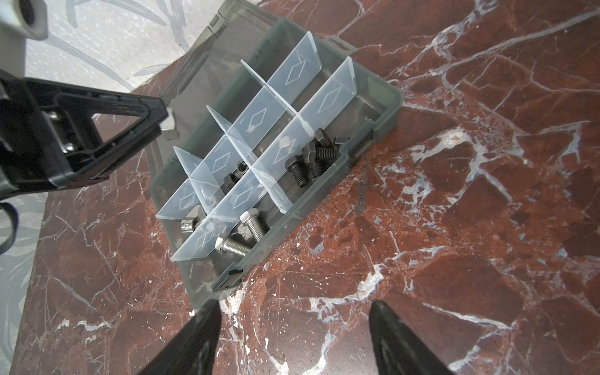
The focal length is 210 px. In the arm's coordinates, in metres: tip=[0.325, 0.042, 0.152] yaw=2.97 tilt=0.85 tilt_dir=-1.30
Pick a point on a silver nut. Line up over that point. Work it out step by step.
Silver nut: at (170, 124)
Going straight down, the gripper lands at: (351, 277)
Gap right in the picture: about -0.123 m
Gap up in the picture: about 0.126 m
Picture right, in the arm's axes = (cos(yaw), sin(yaw)) = (cos(2.97), sin(2.97)) = (-0.985, 0.171)
Picture up, in the arm's axes = (-sin(yaw), cos(yaw)) = (-0.171, -0.985)
Move = gap right * picture right + gap up * picture up = -0.123 * (-0.985, 0.171) + 0.126 * (-0.171, -0.985) = (0.100, -0.145) m
New position = tip + move = (0.325, 0.042) + (0.100, -0.145) = (0.425, -0.103) m
Distance to move = sqrt(0.100^2 + (-0.145)^2) = 0.176 m
Lined up before moving (within 0.02 m)? 0.176 >= 0.02, so no
